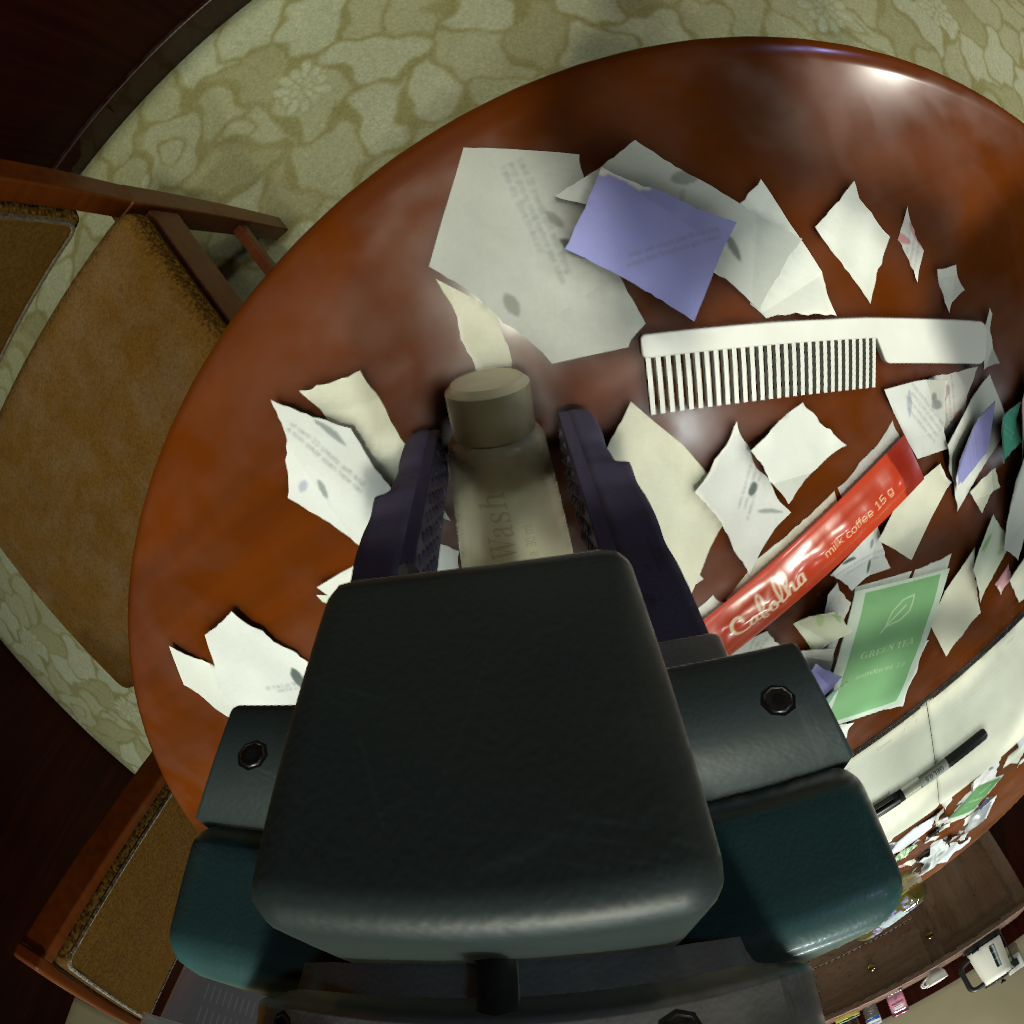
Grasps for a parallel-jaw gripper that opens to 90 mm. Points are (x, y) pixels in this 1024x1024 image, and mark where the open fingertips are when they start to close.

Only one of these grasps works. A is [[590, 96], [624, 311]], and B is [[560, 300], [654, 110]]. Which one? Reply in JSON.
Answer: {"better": "B", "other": "slips"}

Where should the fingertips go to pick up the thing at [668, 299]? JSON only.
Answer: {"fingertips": [[531, 172], [749, 247]]}

